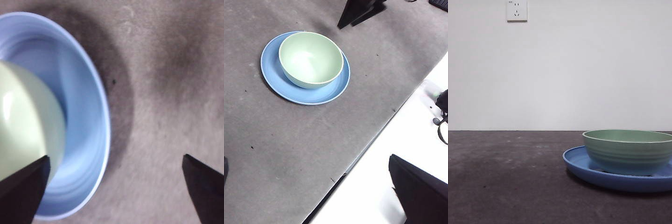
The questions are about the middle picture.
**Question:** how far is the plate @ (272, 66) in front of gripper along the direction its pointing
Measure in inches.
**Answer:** 14.6 inches

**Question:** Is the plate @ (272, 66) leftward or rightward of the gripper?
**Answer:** left

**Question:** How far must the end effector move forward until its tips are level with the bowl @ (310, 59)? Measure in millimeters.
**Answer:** 403 millimeters

